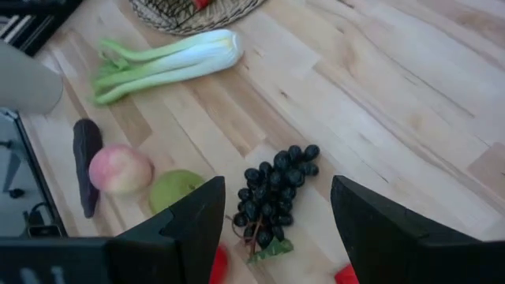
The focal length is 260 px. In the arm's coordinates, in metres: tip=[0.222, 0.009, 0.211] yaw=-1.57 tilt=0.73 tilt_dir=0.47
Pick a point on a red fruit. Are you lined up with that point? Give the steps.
Red fruit: pixel (219, 267)
Where the gripper would land if it went straight down: (336, 206)
Offset right in the image ≈ -0.127 m
Offset up in the image ≈ -0.067 m
Image right, in the arm's axes = (cos(yaw), sin(yaw)) = (cos(-1.57), sin(-1.57)) = (0.001, -1.000)
Image up, in the arm's axes = (-sin(yaw), cos(yaw)) = (1.000, 0.001)
Move = offset right · image right + offset up · image up = -0.127 · (0.001, -1.000) + (-0.067) · (1.000, 0.001) = (-0.067, 0.127) m
Goal = tip + move = (0.222, 0.009) + (-0.067, 0.127) = (0.155, 0.136) m
Distance to move = √((-0.067)² + 0.127²) = 0.144 m
Lined up (within 0.02 m)? 0.144 ≥ 0.02, so no
